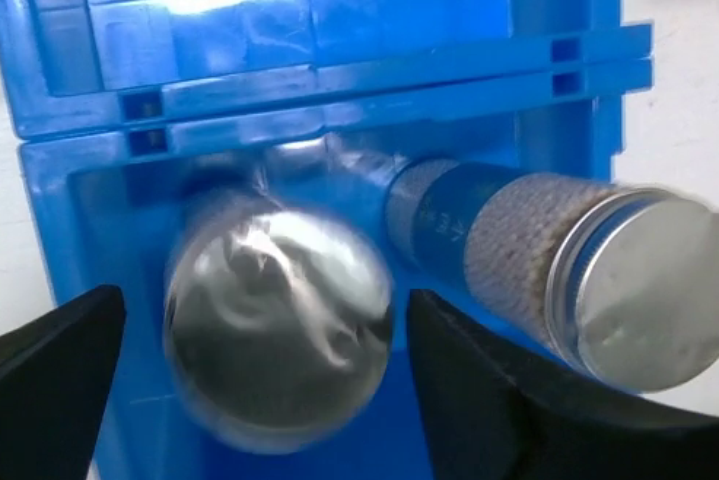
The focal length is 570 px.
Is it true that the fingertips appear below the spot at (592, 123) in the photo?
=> Yes.
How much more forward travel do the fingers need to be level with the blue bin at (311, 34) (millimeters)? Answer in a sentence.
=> Projected onto the approach axis, the distance from the fingertips to the blue bin at (311, 34) comes to 168 millimeters.
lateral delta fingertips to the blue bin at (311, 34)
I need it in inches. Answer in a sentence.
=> To line the gripper up with the blue bin at (311, 34), it needs to move 0.7 inches right.
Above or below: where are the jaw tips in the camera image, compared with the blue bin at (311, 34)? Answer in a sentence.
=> The jaw tips appear below the blue bin at (311, 34) in the camera image.
